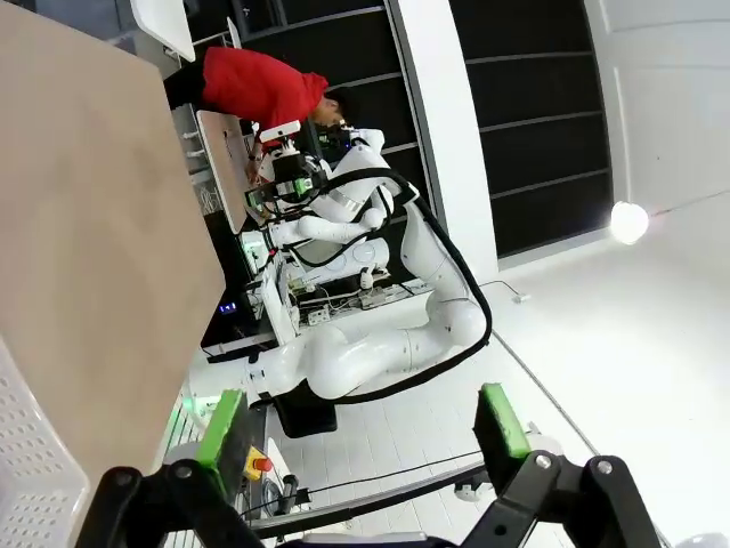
| the spot at pixel [367, 33] depth (from camera) | 3.95 metres |
| Euclidean the spot at pixel [135, 352]–the spot at pixel [367, 33] | 4.46 metres |
| the spot at pixel [254, 506] distance from lens | 1.00 metres |
| the spot at pixel [662, 442] depth from viewpoint | 2.34 metres |
| direct distance the spot at pixel [662, 442]–the spot at pixel [629, 125] | 4.14 metres |
| distance camera to the spot at pixel [629, 125] | 4.46 metres |
